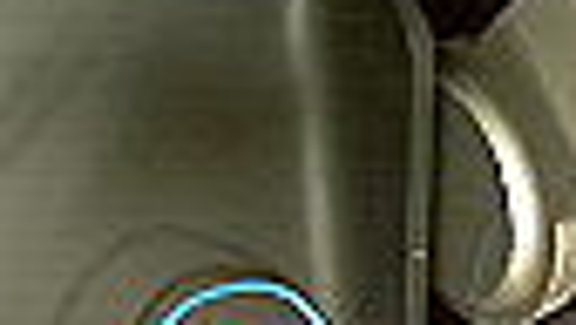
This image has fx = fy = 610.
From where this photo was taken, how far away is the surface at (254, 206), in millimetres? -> 258 millimetres
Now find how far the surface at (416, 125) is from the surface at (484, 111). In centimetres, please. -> 2.6 centimetres
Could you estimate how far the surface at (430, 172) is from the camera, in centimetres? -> 24.6 centimetres
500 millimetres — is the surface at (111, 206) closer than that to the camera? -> yes
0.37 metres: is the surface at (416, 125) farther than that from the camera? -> no
